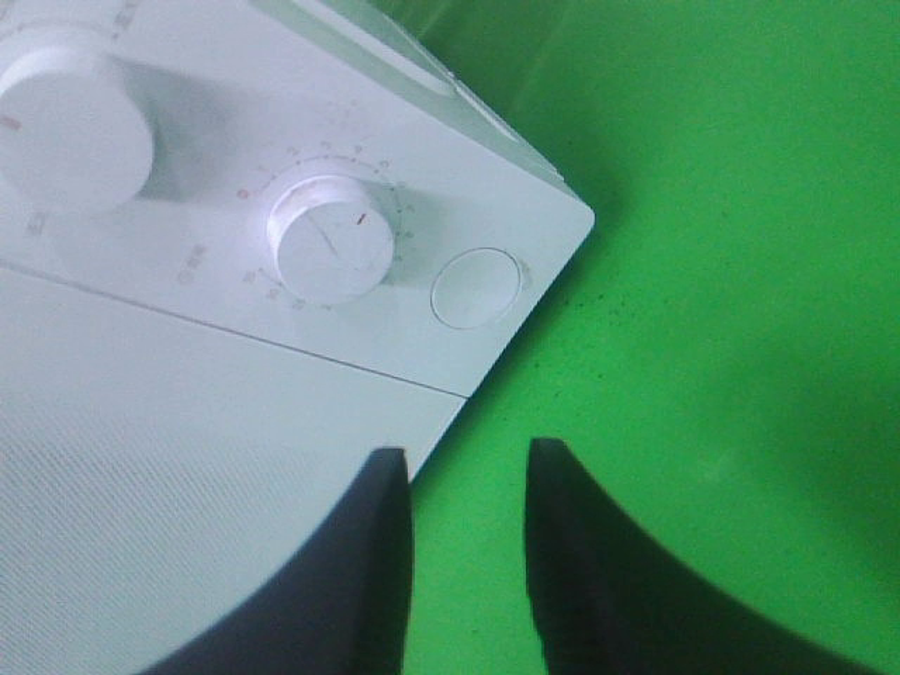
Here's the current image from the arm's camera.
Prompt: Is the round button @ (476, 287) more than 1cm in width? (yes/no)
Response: yes

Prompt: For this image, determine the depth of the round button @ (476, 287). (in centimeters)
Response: about 25.0cm

